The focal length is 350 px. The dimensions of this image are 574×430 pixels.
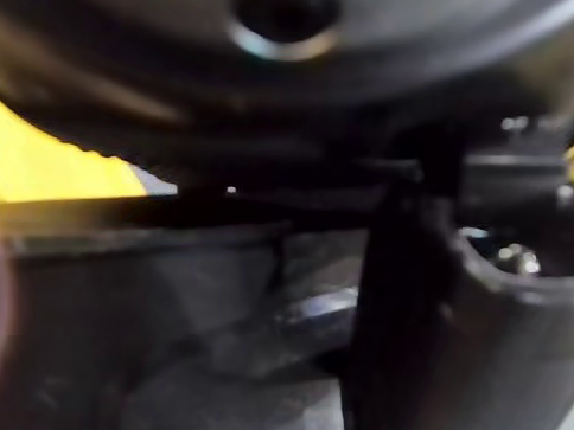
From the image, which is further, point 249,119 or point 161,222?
point 161,222

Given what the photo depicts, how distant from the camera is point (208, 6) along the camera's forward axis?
1.79 inches

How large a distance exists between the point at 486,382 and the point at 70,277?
73 mm

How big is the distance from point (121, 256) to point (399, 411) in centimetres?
5.9

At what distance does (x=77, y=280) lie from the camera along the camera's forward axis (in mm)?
66

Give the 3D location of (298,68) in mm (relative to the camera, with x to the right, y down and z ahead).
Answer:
(1, -18, 48)

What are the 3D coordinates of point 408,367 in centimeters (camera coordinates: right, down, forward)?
(2.0, 2.5, 5.6)

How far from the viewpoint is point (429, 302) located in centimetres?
5.0

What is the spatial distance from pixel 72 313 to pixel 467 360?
70mm

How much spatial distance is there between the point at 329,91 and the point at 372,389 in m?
0.053

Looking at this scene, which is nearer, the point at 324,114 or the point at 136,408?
the point at 324,114

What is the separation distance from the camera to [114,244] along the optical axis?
68 millimetres

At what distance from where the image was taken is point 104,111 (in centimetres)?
5.3

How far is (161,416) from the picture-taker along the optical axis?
75 mm

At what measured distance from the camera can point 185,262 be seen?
0.072m

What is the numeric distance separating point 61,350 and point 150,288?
0.81 inches

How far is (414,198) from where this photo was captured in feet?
0.184

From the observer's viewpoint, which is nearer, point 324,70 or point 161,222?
point 324,70

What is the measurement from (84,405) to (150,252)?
3.5 centimetres

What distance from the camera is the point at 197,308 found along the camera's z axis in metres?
0.074

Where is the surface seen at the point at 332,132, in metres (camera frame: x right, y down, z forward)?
(0.007, -0.012, 0.053)
